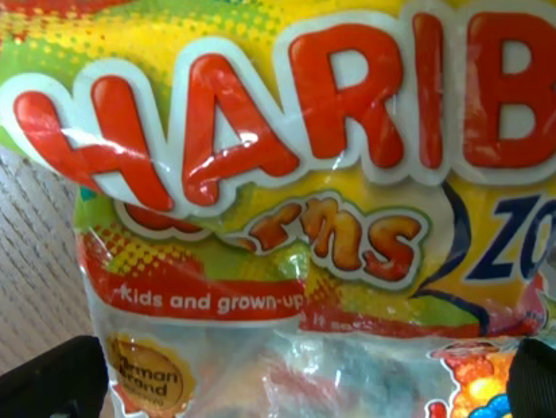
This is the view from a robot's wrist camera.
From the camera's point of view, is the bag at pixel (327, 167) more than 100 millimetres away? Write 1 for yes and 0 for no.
0
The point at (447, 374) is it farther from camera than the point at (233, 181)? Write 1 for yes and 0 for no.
1
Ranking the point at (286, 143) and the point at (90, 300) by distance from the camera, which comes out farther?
the point at (90, 300)
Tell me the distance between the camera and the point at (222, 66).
63 millimetres
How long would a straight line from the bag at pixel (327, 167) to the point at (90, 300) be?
54 millimetres
